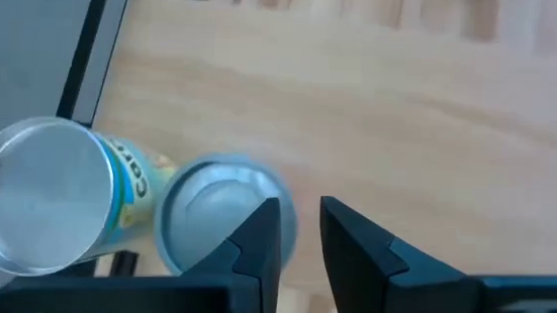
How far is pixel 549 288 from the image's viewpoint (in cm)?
3.6

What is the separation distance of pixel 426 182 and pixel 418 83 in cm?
7.3

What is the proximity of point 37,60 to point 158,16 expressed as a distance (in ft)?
4.842

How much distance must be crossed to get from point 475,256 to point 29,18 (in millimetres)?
1826

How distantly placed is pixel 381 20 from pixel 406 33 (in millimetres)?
173

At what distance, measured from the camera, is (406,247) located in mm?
71

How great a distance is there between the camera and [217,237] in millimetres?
148

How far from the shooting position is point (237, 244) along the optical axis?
7.2cm

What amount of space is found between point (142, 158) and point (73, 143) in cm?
3.7

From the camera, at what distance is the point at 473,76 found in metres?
0.238

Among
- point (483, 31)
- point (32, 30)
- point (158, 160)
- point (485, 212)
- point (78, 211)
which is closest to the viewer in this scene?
point (78, 211)

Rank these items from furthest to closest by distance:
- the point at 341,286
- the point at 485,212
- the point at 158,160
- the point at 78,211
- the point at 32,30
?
1. the point at 32,30
2. the point at 485,212
3. the point at 158,160
4. the point at 78,211
5. the point at 341,286

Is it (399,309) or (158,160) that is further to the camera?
(158,160)

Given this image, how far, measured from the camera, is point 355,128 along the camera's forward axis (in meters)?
0.238

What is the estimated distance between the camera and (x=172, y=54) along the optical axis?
257 mm

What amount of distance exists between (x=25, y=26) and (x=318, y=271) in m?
1.752

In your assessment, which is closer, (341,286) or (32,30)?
(341,286)

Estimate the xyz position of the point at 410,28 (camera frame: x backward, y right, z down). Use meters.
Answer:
(-0.394, 0.158, -0.153)

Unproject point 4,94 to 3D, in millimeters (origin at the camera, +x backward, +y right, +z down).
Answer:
(-1348, -1170, -265)

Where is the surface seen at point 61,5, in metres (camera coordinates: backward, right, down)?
(-1.391, -0.954, -0.663)

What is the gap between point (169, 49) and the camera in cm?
25.7

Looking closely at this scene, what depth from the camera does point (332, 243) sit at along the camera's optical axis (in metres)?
0.090

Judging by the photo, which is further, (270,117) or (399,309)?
(270,117)
